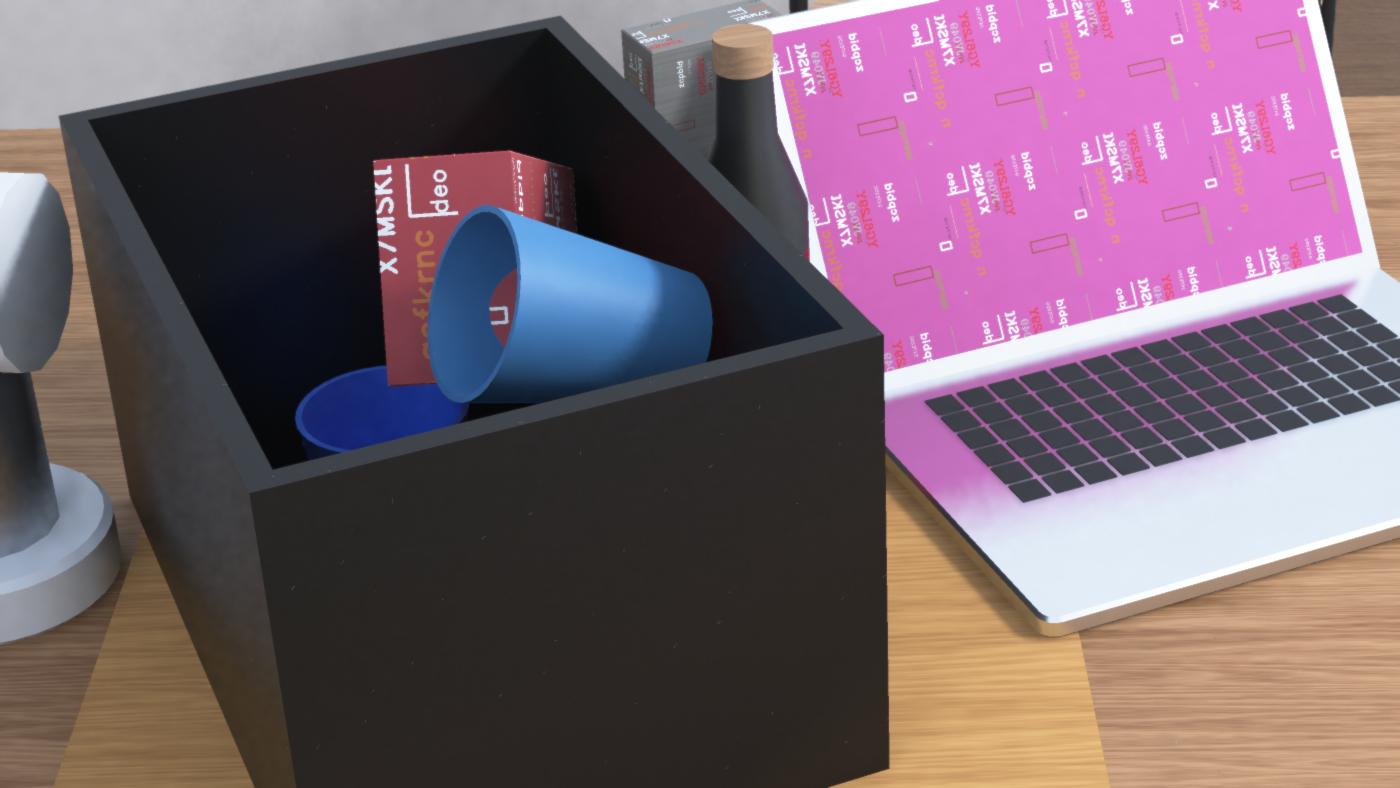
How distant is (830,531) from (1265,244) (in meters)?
0.509

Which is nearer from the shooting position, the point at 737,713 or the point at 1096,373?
the point at 737,713

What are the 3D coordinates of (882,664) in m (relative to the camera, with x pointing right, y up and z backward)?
(0.079, -0.117, -1.127)

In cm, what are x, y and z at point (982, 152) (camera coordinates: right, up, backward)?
(15.6, 13.3, -144.1)

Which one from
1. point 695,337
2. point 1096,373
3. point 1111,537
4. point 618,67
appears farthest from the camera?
point 618,67

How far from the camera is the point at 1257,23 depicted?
149.7 cm

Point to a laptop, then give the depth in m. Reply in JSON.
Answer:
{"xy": [1106, 285], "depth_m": 1.459}

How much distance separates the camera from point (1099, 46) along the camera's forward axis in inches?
57.71

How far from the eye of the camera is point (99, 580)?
1.294 m

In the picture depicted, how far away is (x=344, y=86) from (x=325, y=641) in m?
0.392

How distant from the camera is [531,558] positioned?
102.9cm

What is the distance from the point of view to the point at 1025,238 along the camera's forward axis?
56.93 inches

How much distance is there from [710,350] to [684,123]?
0.853ft

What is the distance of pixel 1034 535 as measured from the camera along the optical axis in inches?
50.76

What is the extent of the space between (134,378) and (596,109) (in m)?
0.260

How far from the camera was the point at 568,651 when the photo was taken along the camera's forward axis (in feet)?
3.469

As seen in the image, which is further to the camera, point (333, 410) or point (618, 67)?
point (618, 67)

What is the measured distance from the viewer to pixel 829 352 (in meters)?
1.039
